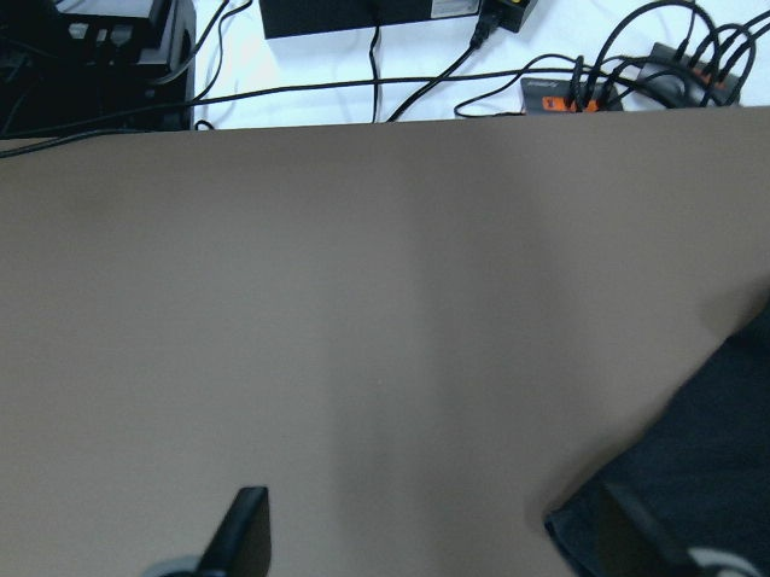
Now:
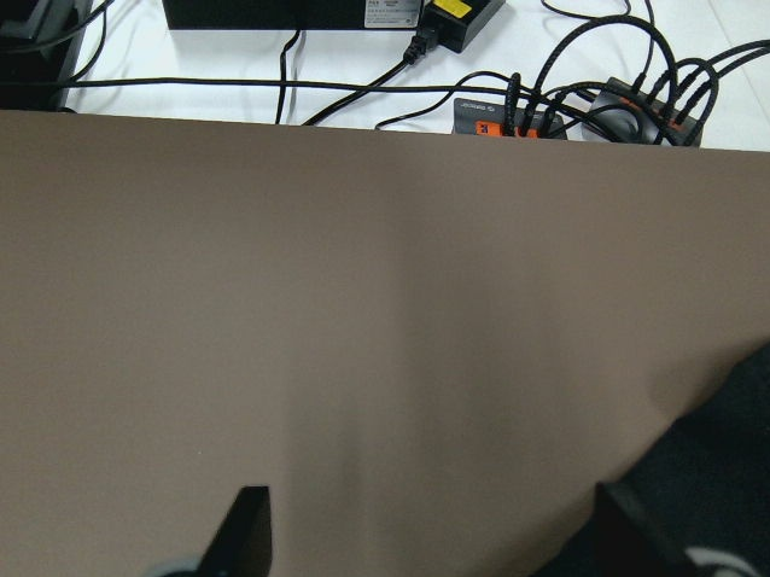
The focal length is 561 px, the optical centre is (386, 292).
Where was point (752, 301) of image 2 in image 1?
out of view
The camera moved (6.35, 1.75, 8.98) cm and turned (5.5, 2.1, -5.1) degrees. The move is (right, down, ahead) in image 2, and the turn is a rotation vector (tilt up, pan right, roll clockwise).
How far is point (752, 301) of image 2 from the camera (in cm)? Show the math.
In image 1: out of view, so can't triangulate
Depth by eye: about 32.5 cm
